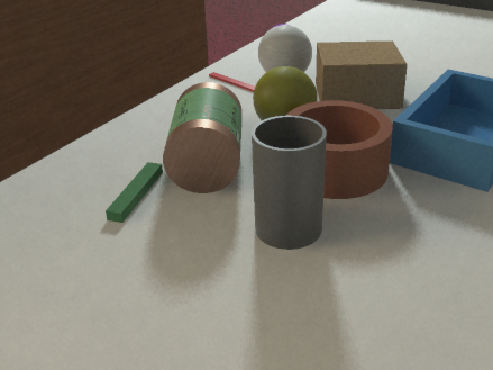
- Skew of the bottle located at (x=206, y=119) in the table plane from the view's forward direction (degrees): 2
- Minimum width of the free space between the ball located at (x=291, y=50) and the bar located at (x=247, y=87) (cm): 2.3
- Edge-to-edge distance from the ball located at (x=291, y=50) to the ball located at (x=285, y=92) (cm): 6.7
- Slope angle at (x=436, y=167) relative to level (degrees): 90
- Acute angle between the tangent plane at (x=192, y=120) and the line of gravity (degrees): 78
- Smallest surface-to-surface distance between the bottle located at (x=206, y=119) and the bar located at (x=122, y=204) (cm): 1.4
